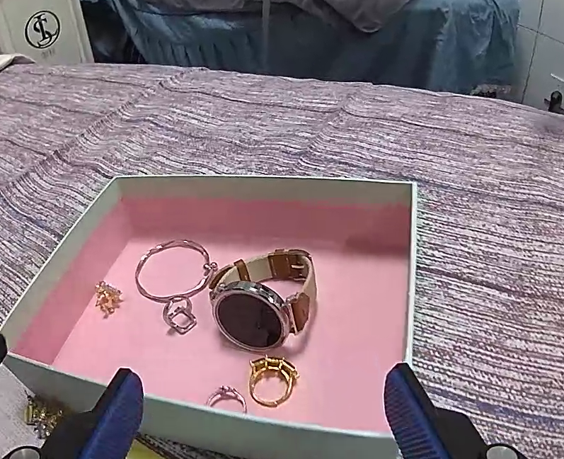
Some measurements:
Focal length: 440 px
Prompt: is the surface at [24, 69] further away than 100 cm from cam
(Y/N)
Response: N.

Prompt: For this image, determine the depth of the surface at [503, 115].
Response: 37.1 cm.

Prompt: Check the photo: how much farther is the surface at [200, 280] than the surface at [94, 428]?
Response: 18.0 cm.

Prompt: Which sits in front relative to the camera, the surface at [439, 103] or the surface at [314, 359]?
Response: The surface at [314, 359].

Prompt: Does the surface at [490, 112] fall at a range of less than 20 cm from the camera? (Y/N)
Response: N.

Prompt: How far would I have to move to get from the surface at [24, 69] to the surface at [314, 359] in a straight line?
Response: 71.7 cm.

